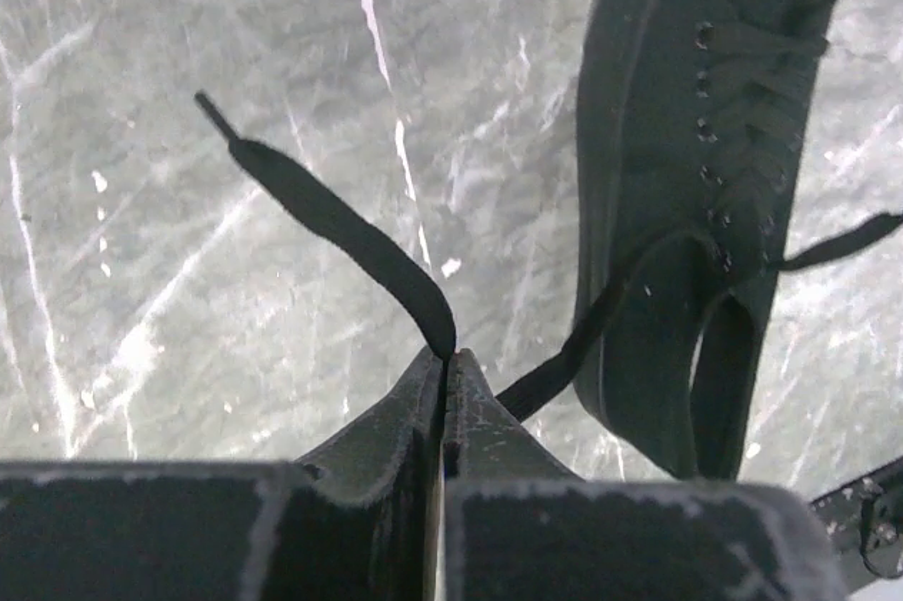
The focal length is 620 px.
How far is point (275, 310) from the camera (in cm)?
23.7
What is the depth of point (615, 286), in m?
0.252
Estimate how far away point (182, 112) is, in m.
0.200
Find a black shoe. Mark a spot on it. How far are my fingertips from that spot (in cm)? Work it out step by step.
Where the fingertips would meet: at (448, 353), depth ~ 14.9 cm
Black shoe: at (705, 44), depth ~ 21.3 cm
Forward = object depth - fingertip depth = 21.3 - 14.9 = 6.4 cm
Right of the fingertips ~ 8.6 cm
Down from the fingertips ~ -9.9 cm
Straight-line distance = sqrt(forward**2 + right**2 + down**2) = sqrt(6.4**2 + 8.6**2 + (-9.9)**2) = 14.6 cm
